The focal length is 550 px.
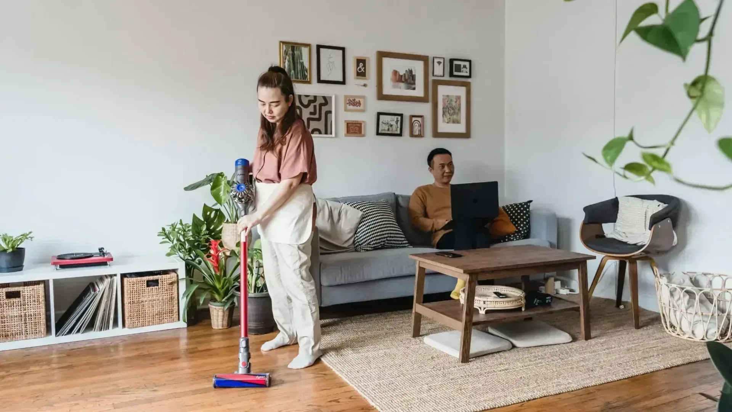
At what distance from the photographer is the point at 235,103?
3775mm

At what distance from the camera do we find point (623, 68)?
3711 millimetres

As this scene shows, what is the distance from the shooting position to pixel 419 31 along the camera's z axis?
439cm

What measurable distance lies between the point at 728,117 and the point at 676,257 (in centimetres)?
94

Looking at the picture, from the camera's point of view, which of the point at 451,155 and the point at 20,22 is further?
the point at 451,155

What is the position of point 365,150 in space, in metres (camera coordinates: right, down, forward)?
(-0.01, -0.42, 4.21)

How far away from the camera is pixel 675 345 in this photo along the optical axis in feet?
9.26

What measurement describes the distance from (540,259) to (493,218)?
784 millimetres

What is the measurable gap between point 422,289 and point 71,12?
265cm

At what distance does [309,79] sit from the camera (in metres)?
3.96

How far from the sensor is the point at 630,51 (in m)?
3.66

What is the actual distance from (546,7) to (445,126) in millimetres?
1194

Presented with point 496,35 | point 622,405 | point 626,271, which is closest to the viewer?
point 622,405

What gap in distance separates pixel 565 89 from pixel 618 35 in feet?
1.82

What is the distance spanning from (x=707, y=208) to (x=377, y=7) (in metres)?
2.65

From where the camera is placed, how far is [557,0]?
4148mm

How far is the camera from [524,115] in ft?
15.1

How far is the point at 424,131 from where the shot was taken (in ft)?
14.6

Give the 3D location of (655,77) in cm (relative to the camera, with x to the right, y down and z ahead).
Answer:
(183, -81, 348)

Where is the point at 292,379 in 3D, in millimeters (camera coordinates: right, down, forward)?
(-319, 760, 2412)

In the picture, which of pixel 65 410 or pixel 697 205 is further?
pixel 697 205

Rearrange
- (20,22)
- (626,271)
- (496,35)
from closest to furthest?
(20,22) < (626,271) < (496,35)

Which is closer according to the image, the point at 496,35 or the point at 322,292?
the point at 322,292
